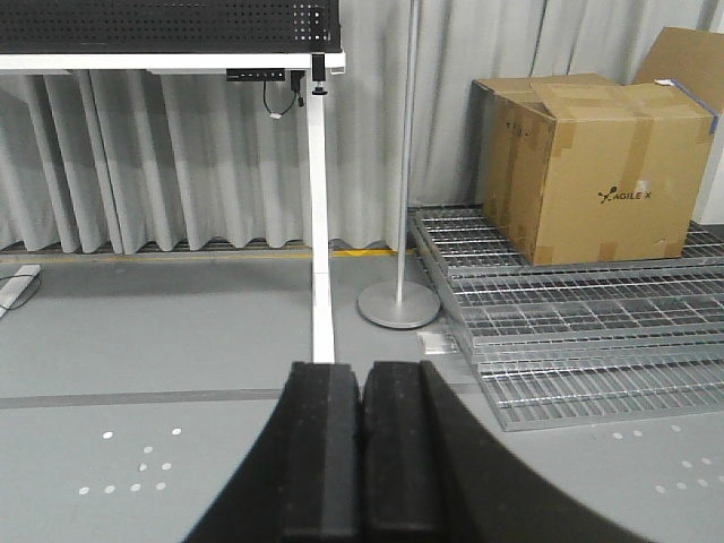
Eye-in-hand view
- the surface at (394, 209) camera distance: 2.19 meters.
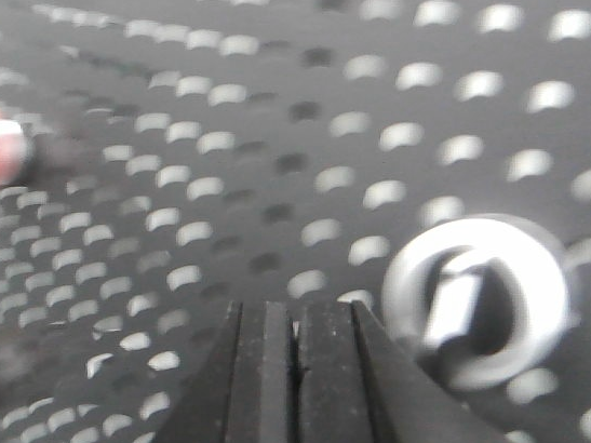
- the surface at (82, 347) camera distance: 0.22 meters.
